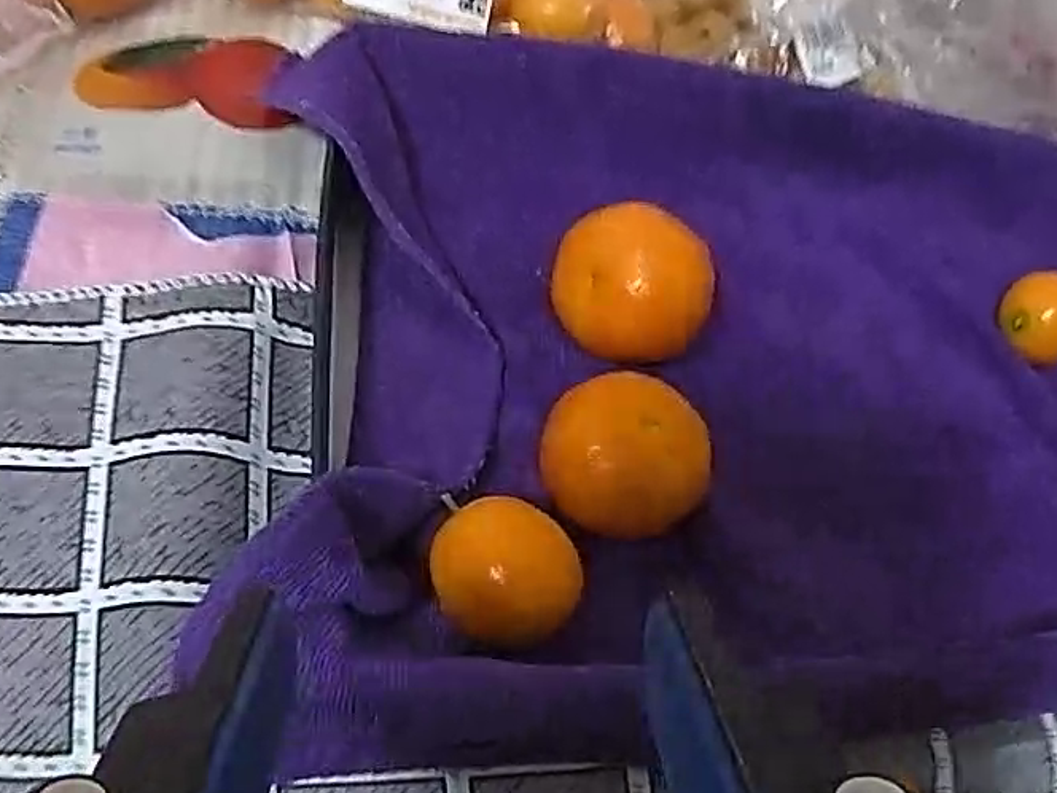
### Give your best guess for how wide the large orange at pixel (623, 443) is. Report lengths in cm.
Something like 4.1 cm.

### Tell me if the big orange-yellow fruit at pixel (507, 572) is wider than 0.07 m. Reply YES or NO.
NO

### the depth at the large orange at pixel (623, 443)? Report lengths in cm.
Approximately 22.4 cm.

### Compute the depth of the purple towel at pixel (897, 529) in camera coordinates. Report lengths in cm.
Approximately 25.7 cm.

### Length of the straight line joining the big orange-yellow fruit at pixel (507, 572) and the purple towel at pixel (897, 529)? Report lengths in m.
Approximately 0.125 m.

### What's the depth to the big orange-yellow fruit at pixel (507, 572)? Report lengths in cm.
Estimated at 20.3 cm.

